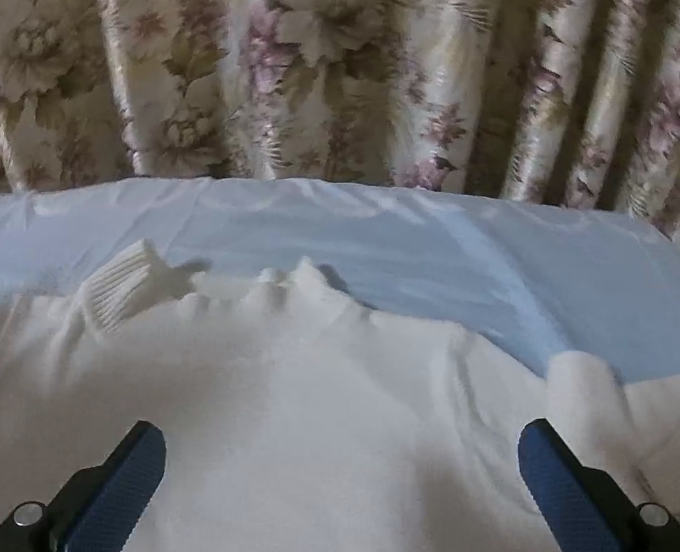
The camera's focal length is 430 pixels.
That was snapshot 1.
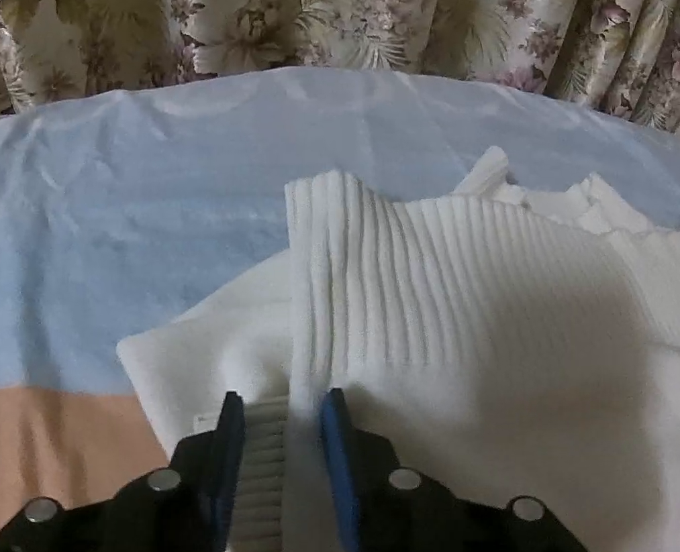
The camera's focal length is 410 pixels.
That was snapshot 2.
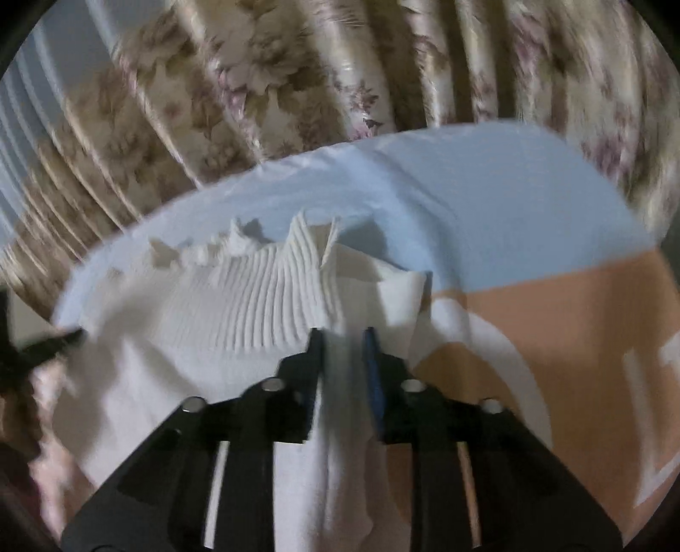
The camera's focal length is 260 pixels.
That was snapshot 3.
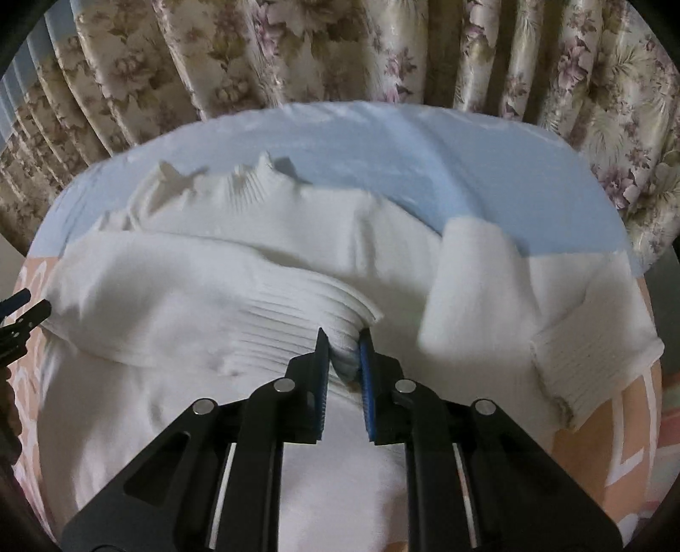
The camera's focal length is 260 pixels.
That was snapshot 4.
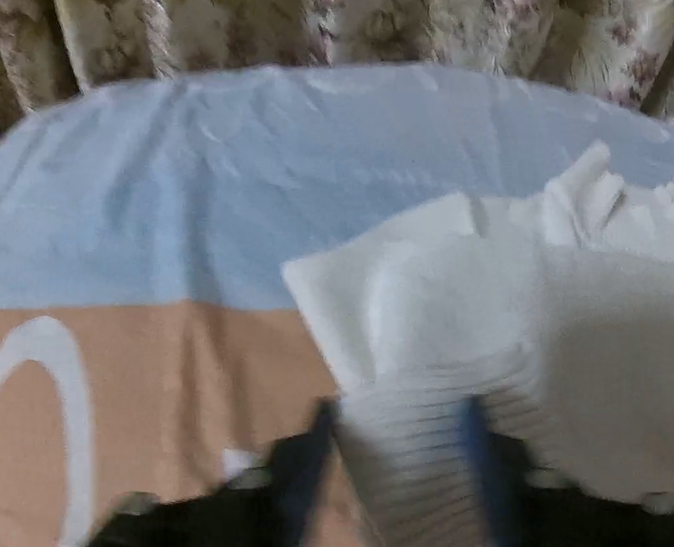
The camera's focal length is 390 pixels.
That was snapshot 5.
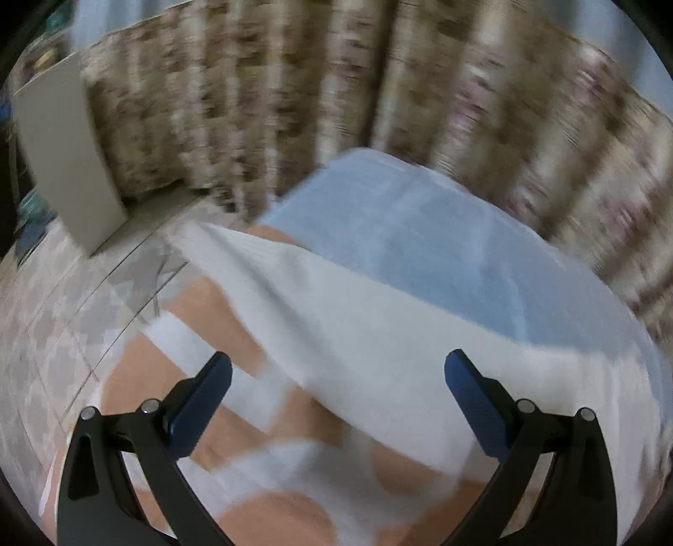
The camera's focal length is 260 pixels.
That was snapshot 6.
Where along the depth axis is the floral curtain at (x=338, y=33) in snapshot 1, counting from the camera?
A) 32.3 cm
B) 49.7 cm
B) 49.7 cm
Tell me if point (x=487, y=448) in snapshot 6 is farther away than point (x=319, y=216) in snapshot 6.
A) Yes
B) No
B) No
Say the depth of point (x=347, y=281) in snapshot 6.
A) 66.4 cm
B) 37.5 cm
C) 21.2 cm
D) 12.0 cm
C) 21.2 cm
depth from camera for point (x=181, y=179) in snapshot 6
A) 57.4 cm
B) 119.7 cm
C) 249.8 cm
B) 119.7 cm
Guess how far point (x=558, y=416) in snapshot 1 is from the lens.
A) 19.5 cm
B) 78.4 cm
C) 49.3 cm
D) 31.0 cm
A) 19.5 cm
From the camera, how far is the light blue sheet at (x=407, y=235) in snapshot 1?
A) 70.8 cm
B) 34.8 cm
B) 34.8 cm
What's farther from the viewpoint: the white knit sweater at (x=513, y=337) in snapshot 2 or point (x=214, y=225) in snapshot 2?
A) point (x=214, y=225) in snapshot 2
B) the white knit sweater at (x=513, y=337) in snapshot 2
A) point (x=214, y=225) in snapshot 2
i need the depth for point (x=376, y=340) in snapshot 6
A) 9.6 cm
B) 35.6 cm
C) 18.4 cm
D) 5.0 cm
C) 18.4 cm
